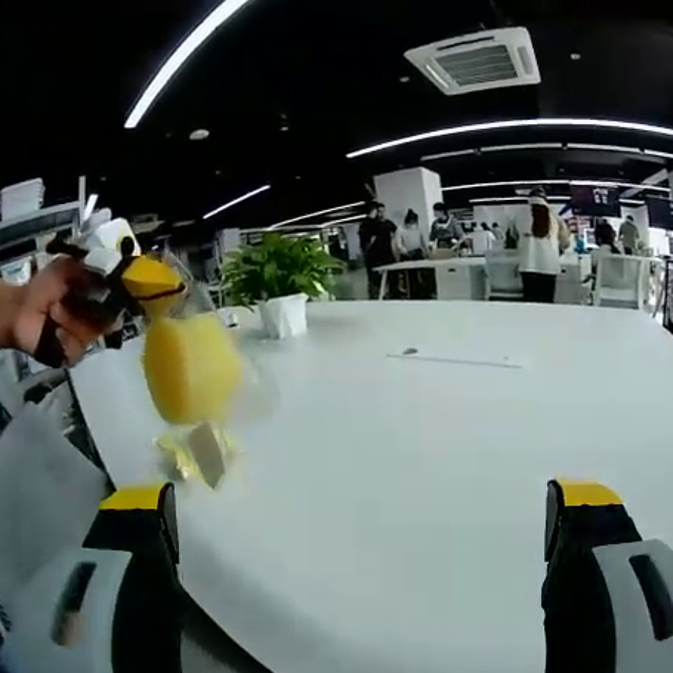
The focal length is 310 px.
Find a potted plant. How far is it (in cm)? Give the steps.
Location: (275, 272)
Opposite edges: (257, 305), (315, 242)
Apparent size = √((315 - 257)² + (305 - 242)²) = 86 px
Physical size ≈ 25.7 cm
Distance from the camera = focal length × physical size / apparent size = 310 × 25.7 / 86 = 92.6 cm
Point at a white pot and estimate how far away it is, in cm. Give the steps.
Location: (281, 314)
Opposite edges: (263, 322), (305, 312)
Apparent size = √((305 - 263)² + (322 - 312)²) = 43 px
Physical size ≈ 13.4 cm
Distance from the camera = focal length × physical size / apparent size = 310 × 13.4 / 43 = 96.6 cm
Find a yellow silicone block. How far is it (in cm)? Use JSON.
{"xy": [193, 366], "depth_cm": 17.3}
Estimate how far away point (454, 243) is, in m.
4.12
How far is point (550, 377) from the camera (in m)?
0.46
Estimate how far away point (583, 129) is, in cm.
277.0
